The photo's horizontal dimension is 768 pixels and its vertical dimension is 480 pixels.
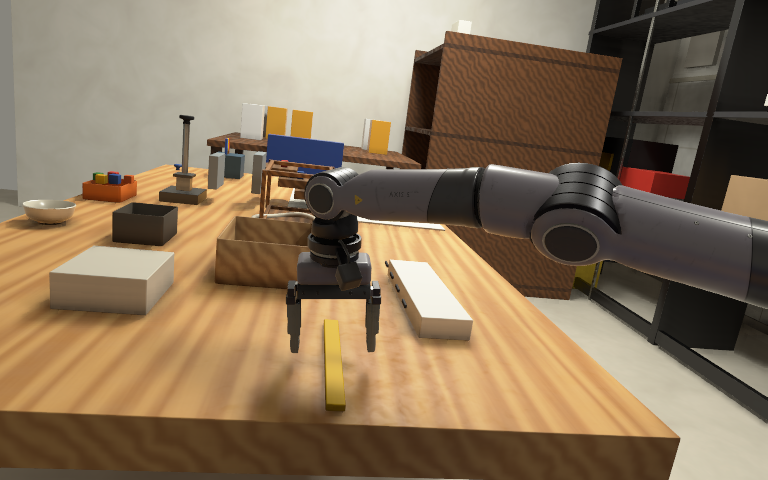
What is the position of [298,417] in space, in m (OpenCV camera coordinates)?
(-0.099, 0.205, 0.595)

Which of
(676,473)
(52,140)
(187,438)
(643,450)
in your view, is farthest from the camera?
(52,140)

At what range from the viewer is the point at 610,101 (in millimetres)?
3466

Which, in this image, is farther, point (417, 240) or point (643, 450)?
point (417, 240)

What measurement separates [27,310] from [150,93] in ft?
13.31

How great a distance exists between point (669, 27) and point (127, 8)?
4126 millimetres

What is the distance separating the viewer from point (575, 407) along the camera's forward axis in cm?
69.9

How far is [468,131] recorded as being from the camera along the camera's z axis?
339.8cm

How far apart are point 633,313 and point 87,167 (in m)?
4.42

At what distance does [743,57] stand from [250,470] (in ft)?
10.60

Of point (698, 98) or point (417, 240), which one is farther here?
point (698, 98)

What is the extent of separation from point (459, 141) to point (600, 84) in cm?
101.6

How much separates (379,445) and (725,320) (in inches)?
129.22

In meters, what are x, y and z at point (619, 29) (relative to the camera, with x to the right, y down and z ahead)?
(1.774, -1.585, 3.887)

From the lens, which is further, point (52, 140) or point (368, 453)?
point (52, 140)

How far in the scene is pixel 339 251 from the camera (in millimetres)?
633

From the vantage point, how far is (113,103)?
431.4cm

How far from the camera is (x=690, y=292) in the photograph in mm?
3056

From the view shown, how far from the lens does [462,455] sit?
2.043 feet

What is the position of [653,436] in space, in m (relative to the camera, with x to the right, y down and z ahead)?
(0.341, 0.248, 0.652)

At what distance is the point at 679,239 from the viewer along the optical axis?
47.3cm

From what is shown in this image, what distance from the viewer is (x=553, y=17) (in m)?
4.58

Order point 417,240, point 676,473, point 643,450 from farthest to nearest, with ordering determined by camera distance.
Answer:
point 676,473, point 417,240, point 643,450
